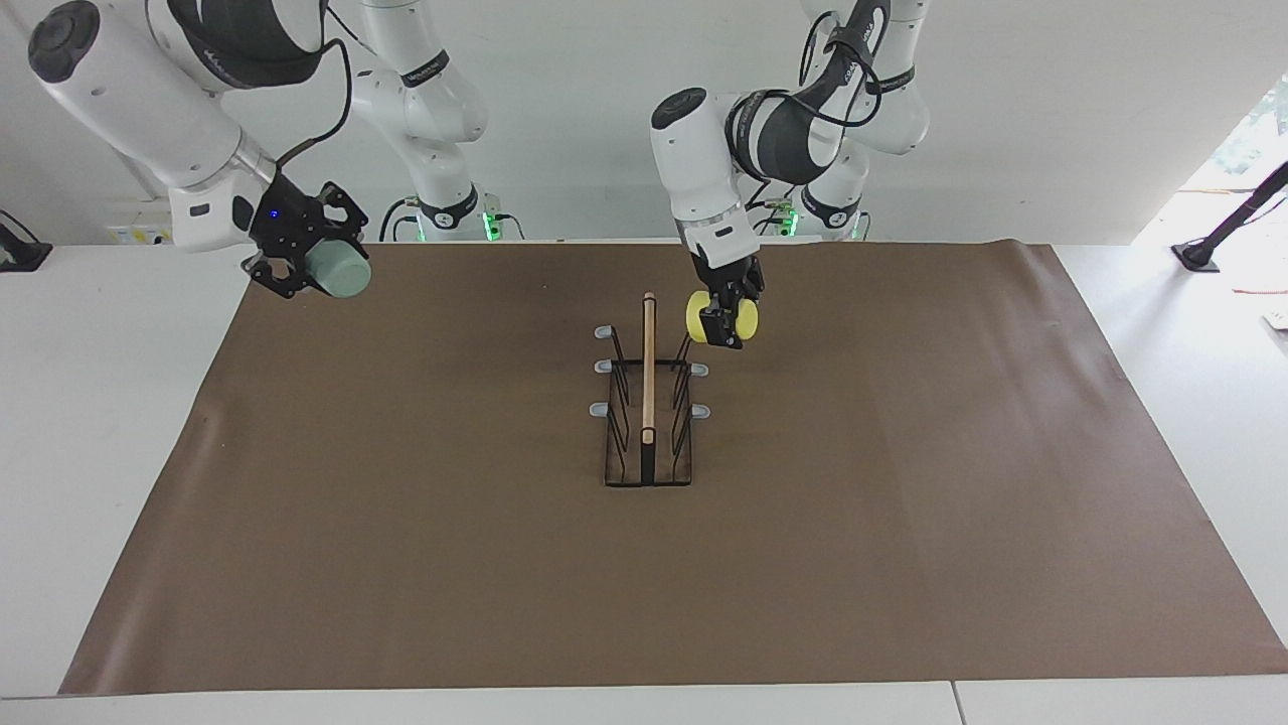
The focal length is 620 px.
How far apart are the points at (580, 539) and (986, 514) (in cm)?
60.7
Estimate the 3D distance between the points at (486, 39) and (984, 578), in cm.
154.4
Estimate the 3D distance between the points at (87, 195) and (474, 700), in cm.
199.2
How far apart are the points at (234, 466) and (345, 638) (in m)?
0.339
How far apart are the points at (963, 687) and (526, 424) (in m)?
0.707
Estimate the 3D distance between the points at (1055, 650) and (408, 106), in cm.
129.2
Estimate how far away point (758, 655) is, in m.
0.806
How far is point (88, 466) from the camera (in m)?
0.939
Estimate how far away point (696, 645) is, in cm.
81.2
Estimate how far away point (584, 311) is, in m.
1.143
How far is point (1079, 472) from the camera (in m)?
0.972
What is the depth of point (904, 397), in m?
1.039
